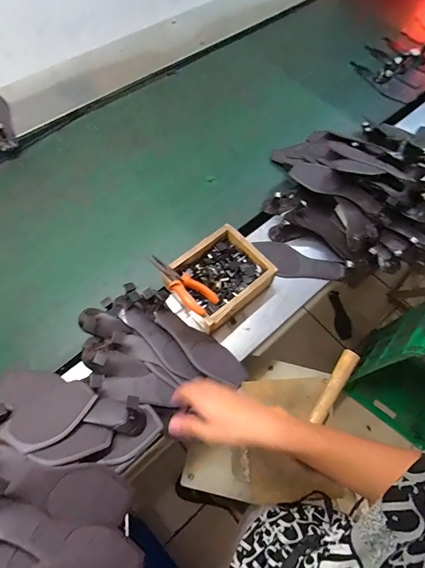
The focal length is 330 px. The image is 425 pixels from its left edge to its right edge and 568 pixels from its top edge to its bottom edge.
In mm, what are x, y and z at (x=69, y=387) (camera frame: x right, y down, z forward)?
(-222, 160, 515)

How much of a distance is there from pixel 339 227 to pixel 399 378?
0.889 m

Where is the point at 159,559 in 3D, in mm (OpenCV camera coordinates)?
(-169, 872, 1048)

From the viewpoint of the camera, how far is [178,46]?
112.0 cm

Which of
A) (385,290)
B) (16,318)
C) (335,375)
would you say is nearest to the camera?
(335,375)

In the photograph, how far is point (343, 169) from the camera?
70.6 cm

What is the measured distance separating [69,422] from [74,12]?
79.84 inches

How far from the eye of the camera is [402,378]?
131.2cm

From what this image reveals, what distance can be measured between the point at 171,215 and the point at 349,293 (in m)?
1.113

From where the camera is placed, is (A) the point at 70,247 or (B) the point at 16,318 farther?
(A) the point at 70,247

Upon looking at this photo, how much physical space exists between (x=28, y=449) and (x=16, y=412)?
5.9cm

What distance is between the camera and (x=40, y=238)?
77.5cm

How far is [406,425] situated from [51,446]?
1.373 metres

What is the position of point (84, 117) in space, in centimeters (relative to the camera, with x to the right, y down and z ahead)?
(-35.2, -45.6, 90.6)

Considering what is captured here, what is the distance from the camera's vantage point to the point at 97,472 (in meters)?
0.471

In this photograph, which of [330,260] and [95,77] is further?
[95,77]

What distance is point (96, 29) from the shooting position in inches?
68.99

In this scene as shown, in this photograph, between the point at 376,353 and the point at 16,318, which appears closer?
the point at 16,318

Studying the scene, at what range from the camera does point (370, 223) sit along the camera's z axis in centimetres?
70.5

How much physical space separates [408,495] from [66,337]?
1.991 feet

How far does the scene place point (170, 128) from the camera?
1.042 m

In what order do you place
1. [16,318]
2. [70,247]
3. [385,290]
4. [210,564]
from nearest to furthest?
[16,318], [70,247], [210,564], [385,290]

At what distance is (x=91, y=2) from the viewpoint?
171.6 centimetres
